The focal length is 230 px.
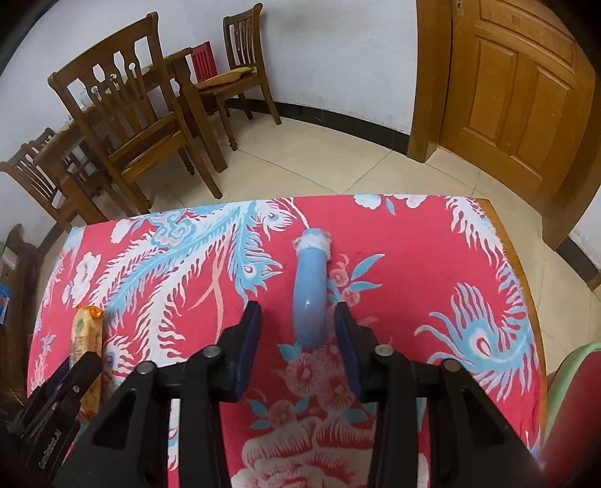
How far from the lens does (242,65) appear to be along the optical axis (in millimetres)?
1193

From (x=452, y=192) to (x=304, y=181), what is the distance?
726mm

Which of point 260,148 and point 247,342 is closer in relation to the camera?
point 247,342

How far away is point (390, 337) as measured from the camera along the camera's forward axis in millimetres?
116

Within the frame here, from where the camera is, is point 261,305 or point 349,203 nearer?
point 261,305

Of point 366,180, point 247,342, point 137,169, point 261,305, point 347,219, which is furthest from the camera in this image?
point 366,180

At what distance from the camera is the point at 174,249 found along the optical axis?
17.8 cm

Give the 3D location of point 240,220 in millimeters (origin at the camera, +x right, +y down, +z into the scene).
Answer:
(-48, -24, 186)

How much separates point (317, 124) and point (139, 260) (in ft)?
4.889

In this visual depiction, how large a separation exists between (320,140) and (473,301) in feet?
4.370

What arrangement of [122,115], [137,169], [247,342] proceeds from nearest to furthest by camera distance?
1. [247,342]
2. [122,115]
3. [137,169]

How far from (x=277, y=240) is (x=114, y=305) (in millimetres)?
160

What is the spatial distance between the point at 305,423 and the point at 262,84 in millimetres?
1613

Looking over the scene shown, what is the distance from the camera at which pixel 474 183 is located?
0.901 m

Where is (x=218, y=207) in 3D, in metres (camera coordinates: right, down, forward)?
(-0.073, -0.038, 0.200)

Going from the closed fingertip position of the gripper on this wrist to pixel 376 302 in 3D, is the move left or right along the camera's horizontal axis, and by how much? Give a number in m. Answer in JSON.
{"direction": "right", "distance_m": 0.045}

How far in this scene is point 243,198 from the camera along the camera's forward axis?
107.1 cm

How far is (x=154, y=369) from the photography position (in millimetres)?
62

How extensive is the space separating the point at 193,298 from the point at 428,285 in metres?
0.159

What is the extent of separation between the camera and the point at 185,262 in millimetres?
168

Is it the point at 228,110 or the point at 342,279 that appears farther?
the point at 228,110

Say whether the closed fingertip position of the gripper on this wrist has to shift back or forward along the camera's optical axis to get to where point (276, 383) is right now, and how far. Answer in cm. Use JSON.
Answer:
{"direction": "back", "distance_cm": 1.8}

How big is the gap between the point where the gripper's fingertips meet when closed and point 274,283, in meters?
0.028

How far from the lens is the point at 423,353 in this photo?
10.7 centimetres

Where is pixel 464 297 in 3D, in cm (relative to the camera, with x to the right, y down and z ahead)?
(10.8, 3.2, 11.9)

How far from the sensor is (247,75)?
1141 millimetres

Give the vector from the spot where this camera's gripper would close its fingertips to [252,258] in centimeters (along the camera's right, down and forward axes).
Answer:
(-3.4, -3.0, 3.2)
